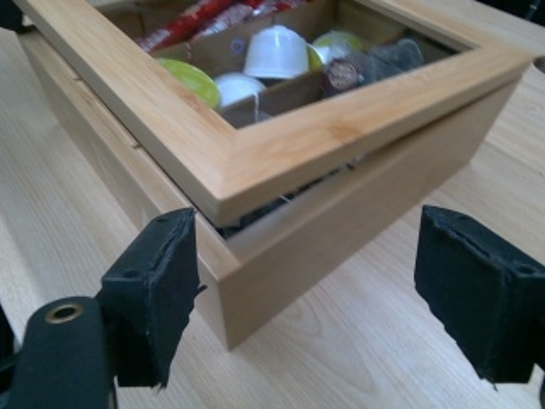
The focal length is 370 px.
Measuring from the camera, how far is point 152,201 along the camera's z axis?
0.153 m

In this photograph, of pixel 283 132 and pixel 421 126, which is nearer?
pixel 283 132

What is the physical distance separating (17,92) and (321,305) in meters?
0.305

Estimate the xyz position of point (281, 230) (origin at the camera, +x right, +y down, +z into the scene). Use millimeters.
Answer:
(4, 10, 144)

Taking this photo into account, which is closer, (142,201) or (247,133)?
(247,133)

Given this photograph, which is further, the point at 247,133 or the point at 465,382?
the point at 465,382

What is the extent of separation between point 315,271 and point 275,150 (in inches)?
3.41

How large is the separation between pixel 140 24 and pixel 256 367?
24.7 cm

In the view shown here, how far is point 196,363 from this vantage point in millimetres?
180

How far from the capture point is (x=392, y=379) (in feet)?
0.593

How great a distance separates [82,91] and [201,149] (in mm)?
103

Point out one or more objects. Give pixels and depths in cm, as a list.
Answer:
- lid [290, 144]: 13.7 cm

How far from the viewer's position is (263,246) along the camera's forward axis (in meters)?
0.139

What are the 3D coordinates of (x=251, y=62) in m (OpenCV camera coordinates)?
(-0.014, -0.095, 0.247)

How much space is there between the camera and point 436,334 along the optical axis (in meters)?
0.196

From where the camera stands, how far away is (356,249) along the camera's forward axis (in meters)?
0.223

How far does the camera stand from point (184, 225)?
8.8 cm

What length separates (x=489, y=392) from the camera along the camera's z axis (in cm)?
17.9
